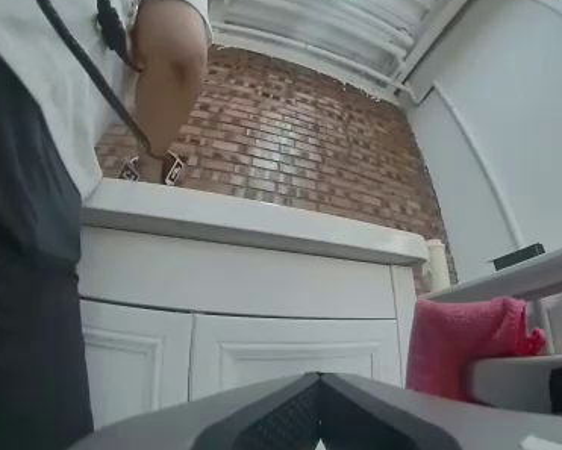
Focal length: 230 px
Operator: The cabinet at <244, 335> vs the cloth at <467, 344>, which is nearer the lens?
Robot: cloth
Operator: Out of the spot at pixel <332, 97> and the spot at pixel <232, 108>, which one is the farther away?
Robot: spot at pixel <332, 97>
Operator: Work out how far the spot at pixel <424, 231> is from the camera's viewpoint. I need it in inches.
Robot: 45.3
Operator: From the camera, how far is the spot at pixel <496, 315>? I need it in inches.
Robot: 3.4
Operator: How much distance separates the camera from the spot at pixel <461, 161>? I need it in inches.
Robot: 45.5
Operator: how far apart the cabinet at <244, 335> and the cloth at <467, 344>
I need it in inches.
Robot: 9.3
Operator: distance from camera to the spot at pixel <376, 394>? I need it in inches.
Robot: 2.6
